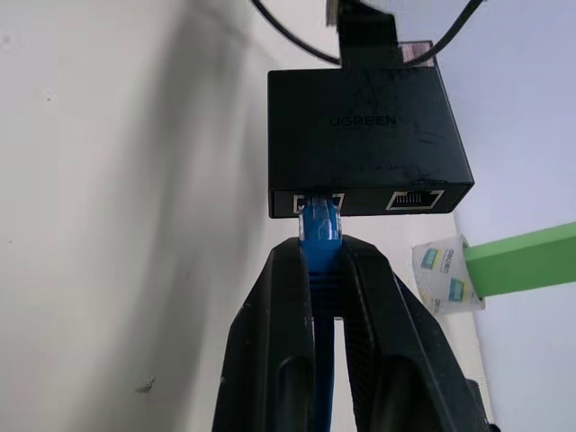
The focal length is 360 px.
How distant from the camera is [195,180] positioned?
6.18 inches

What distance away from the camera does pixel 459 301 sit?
387 mm

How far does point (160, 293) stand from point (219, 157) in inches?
3.04

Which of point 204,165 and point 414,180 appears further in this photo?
point 204,165

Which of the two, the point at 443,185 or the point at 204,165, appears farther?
the point at 204,165

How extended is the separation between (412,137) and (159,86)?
0.110m

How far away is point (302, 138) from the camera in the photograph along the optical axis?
110mm

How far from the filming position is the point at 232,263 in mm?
161

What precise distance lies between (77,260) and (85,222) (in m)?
0.012

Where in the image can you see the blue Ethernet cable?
(319, 226)

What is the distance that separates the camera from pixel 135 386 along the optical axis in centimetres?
10.7

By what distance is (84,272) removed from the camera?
0.105 m

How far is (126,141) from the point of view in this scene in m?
0.132

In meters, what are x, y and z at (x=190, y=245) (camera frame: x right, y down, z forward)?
(-0.038, 0.012, 0.143)

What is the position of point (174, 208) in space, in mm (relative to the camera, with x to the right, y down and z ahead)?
(-44, -3, 142)

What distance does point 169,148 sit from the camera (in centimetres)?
15.0

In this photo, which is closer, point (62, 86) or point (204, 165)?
point (62, 86)

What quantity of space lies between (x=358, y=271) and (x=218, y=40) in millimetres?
182
